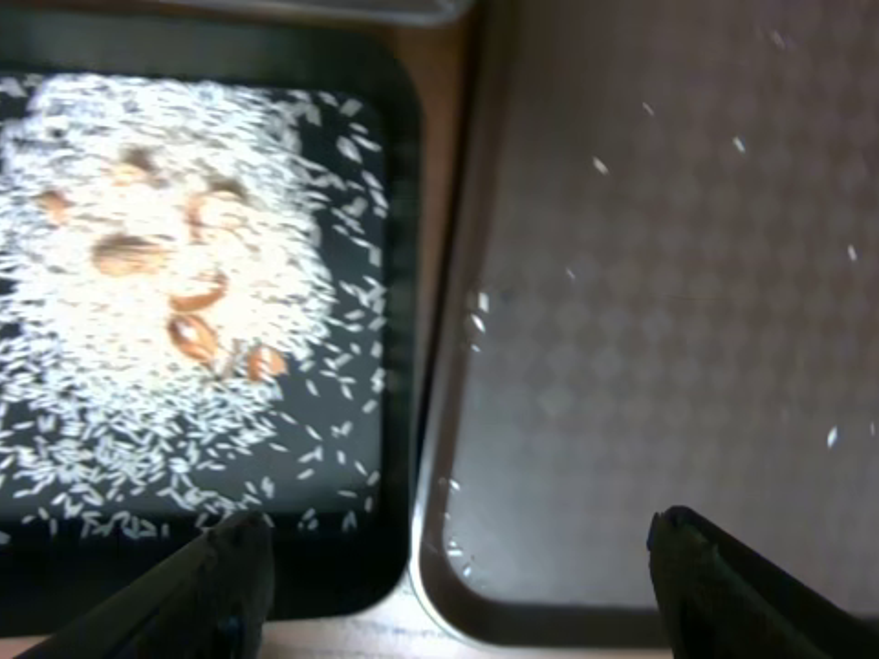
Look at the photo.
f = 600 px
Straight-line range from the fingertips to the black tray at [10, 592]: 20 cm.
